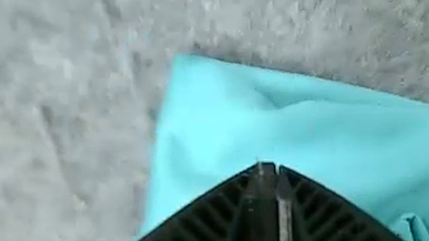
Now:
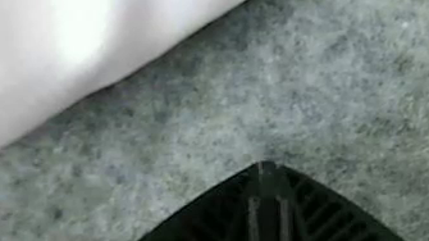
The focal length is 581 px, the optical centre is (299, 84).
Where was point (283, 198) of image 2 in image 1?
on the gripper
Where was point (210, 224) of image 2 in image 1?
on the gripper
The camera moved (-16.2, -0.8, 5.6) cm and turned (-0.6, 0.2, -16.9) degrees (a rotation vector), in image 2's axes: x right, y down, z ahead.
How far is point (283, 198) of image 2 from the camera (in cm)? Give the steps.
Match in image 1: it moves with the camera, so can't triangulate
Depth ≈ 11.1 cm
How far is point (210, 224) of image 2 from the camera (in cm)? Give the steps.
Match in image 1: it moves with the camera, so can't triangulate
Depth ≈ 10.7 cm
